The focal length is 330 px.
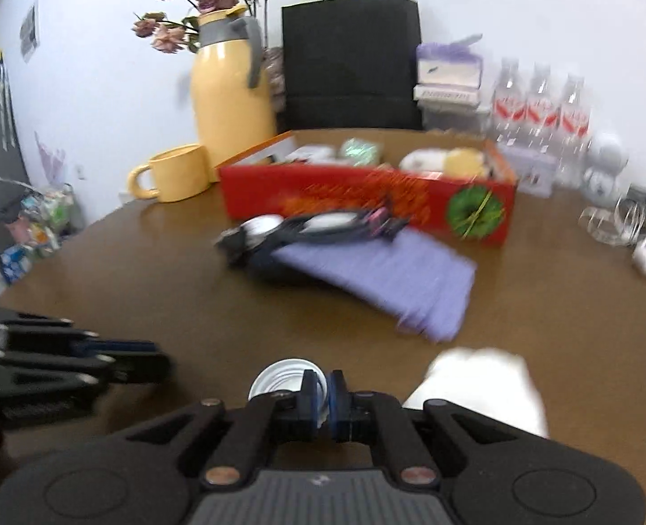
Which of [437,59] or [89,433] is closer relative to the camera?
[89,433]

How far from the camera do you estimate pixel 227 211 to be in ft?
1.28

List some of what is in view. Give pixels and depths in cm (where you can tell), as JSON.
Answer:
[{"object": "red cardboard box", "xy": [366, 196], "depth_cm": 32.0}, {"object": "white crumpled tissue", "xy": [487, 388], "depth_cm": 15.4}, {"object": "white round lid", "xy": [281, 382]}, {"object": "purple cloth", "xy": [393, 267], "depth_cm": 23.2}]

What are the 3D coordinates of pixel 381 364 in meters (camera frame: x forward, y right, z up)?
(0.194, 0.036, -0.061)

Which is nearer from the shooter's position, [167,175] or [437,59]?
[437,59]

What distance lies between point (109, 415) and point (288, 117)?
583 millimetres

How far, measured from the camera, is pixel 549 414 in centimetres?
14.5

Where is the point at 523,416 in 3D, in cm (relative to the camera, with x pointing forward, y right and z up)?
(13.8, 10.6, -7.8)

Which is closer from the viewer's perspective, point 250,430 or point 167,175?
point 250,430

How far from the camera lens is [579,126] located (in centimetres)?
40.8

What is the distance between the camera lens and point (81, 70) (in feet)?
3.09

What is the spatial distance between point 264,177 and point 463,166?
0.803ft

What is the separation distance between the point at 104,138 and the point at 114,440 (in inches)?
56.59

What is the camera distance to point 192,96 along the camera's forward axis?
0.48 meters

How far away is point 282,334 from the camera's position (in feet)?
0.73

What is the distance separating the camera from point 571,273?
258mm

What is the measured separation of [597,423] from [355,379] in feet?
0.52

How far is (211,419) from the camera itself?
7.6 centimetres
